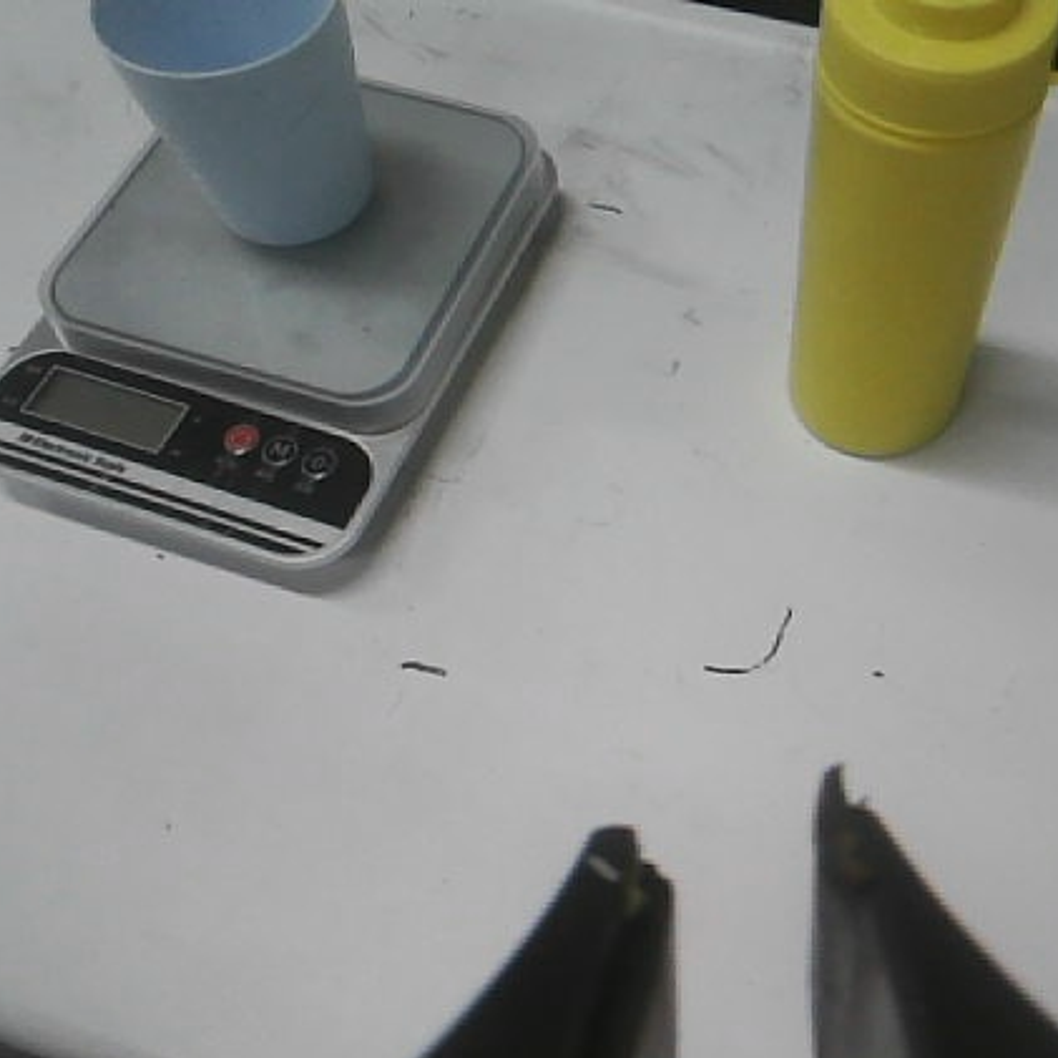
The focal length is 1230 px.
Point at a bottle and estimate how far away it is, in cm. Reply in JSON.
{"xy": [933, 86], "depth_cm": 30.5}
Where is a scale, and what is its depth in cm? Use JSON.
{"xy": [224, 400], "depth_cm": 42.7}
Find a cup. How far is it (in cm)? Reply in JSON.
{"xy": [247, 86], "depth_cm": 36.7}
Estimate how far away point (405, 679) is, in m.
0.400
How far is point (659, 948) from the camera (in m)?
0.095
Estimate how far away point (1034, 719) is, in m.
0.394
